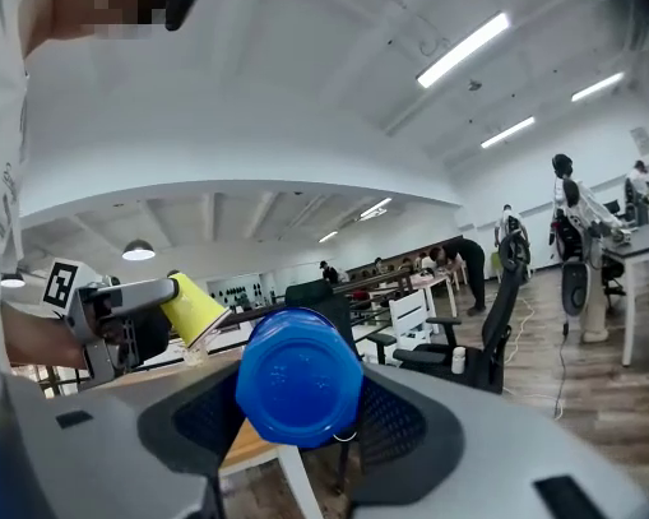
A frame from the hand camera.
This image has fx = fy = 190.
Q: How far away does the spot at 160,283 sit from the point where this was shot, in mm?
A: Around 168 millimeters.
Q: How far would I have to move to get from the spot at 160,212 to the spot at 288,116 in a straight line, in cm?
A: Around 409.0 centimeters.
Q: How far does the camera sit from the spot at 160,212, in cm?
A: Around 379.6 centimeters.
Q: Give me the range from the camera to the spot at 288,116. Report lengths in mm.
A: Around 2131 millimeters.
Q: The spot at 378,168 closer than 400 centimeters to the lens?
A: Yes.
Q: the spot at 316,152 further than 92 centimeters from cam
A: Yes.
